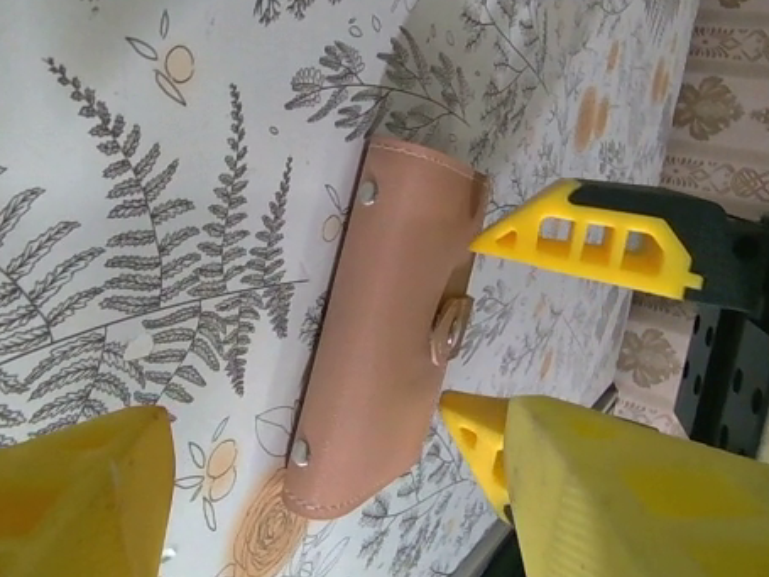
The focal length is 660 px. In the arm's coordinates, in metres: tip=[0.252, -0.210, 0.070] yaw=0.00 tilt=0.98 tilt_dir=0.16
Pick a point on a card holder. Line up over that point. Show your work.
Card holder: at (381, 325)
Spot straight below the gripper: (90, 324)
Gap right in the picture: about 0.073 m
Gap up in the picture: about -0.029 m
Picture right, in the arm's axes = (cos(yaw), sin(yaw)) = (cos(0.00), sin(0.00)) = (1.000, 0.000)
Picture up, in the arm's axes = (-sin(yaw), cos(yaw)) = (0.000, 1.000)
Move = gap right * picture right + gap up * picture up = 0.073 * (1.000, 0.000) + (-0.029) * (0.000, 1.000) = (0.073, -0.029) m
New position = tip + move = (0.252, -0.210) + (0.073, -0.029) = (0.325, -0.239) m
Distance to move = sqrt(0.073^2 + (-0.029)^2) = 0.079 m
Lined up before moving (within 0.02 m)? 0.079 >= 0.02, so no
